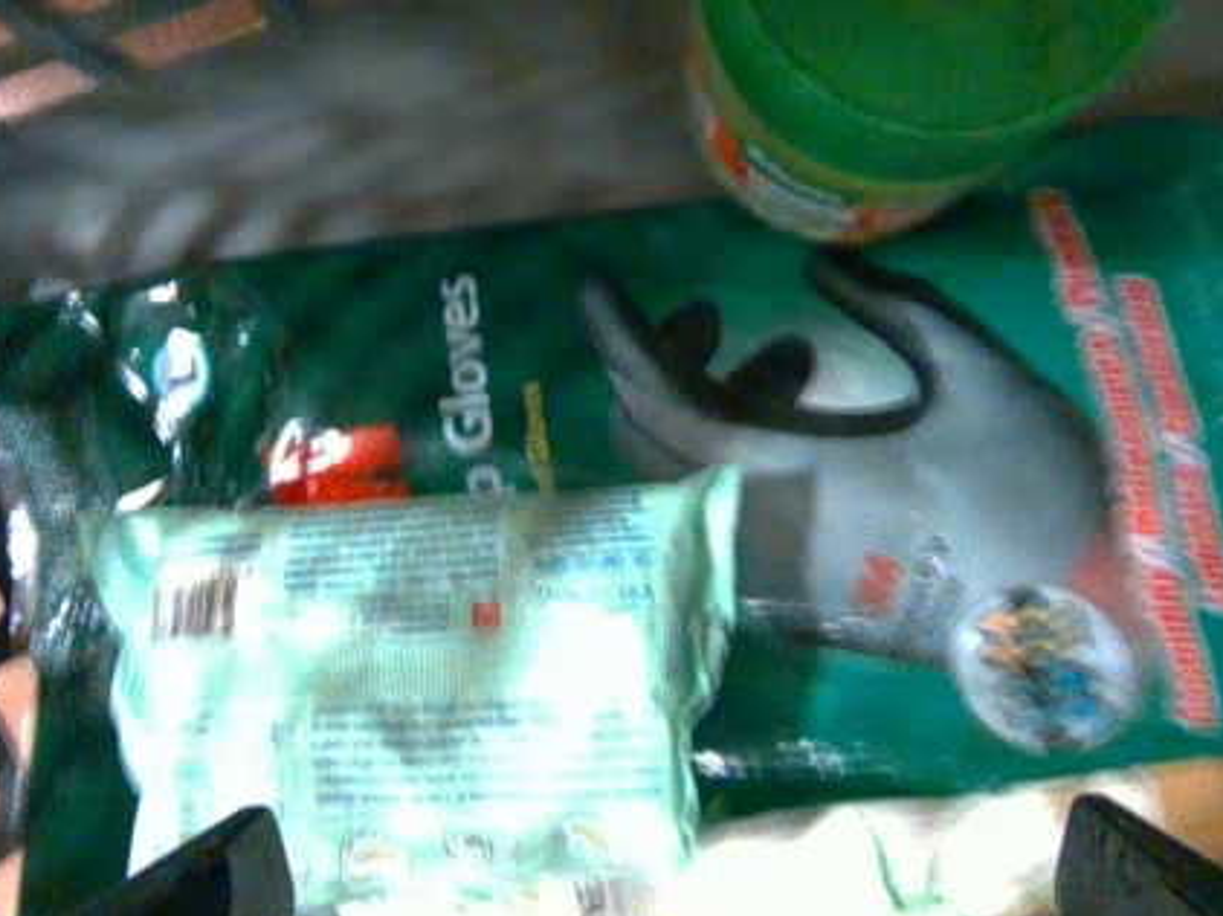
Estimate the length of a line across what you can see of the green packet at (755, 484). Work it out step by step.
Physical span ≈ 12.7 cm
Opposite edges: (711, 205), (805, 800)
Span in pixels = √((805 − 711)² + (800 − 205)²) = 602 px
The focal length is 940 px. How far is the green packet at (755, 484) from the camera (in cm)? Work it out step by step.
Depth = focal length × physical span / span in pixels = 940 × 12.7 / 602 = 19.8 cm
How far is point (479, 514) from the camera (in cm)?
16.9
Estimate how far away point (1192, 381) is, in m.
0.188
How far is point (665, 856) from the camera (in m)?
0.159
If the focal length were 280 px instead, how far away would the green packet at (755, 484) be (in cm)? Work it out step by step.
Depth = focal length × physical span / span in pixels = 280 × 12.7 / 602 = 5.9 cm
